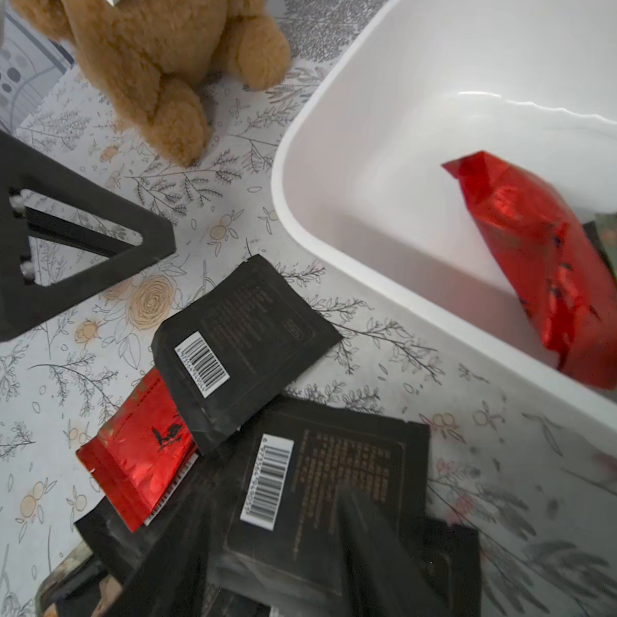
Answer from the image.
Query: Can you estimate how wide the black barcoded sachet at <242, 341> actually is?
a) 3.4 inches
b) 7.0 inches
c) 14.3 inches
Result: a)
